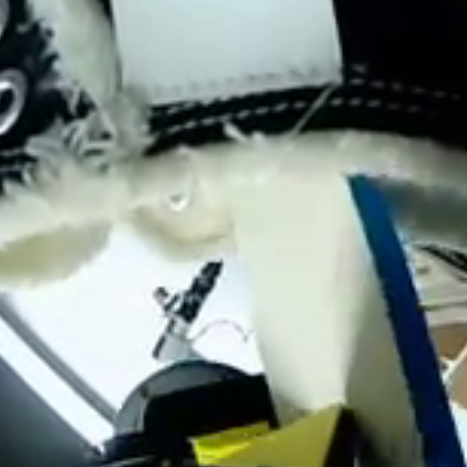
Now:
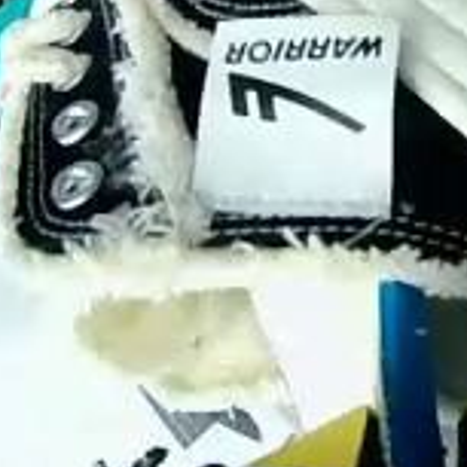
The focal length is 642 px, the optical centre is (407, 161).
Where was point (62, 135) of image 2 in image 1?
out of view
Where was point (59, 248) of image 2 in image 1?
[0, 189]
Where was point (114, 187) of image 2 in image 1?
[42, 98]
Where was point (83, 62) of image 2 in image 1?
out of view
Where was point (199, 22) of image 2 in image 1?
out of view
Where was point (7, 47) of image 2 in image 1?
out of view
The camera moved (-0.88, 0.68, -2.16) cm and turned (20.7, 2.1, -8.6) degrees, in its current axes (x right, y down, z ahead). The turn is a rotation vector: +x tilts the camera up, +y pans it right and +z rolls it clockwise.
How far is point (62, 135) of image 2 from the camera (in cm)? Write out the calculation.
Match in image 1: out of view, so can't triangulate
Estimated depth ≈ 11.6 cm
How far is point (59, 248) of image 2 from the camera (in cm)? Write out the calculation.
Match in image 1: (0, 189)
Lens distortion: too large to triangulate
Estimated depth ≈ 9.6 cm
